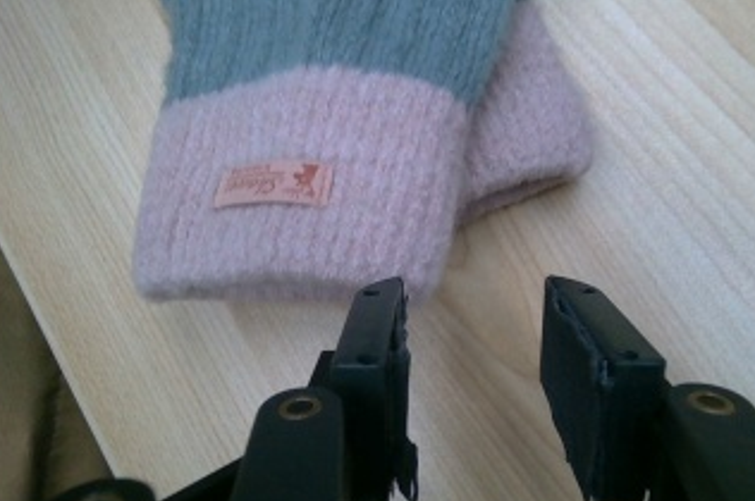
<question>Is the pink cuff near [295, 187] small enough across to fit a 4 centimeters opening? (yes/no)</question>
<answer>no</answer>
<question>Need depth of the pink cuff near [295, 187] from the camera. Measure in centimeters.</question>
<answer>11.9</answer>
